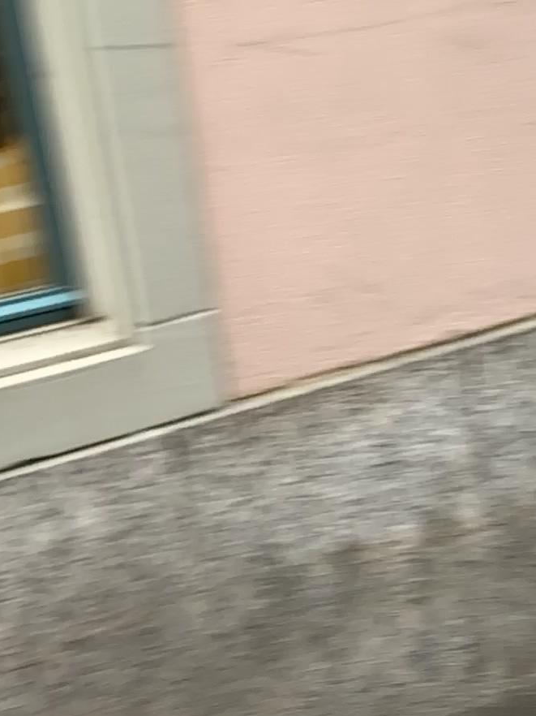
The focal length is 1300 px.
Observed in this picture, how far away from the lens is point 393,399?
2.37m

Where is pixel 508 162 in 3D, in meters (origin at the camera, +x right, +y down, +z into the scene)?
(0.44, -0.36, 2.38)

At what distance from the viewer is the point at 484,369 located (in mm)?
2445

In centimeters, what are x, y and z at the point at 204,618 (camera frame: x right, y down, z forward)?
(-11, 46, 230)

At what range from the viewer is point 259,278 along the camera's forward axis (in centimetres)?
222

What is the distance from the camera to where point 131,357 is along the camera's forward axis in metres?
2.16

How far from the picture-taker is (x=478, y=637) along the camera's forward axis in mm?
2576

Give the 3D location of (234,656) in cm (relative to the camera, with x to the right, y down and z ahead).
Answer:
(-6, 54, 234)

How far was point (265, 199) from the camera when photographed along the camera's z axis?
2189mm

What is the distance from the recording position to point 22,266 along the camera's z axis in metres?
2.26

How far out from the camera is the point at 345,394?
2.33m

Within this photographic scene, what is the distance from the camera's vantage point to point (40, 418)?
2.10 meters
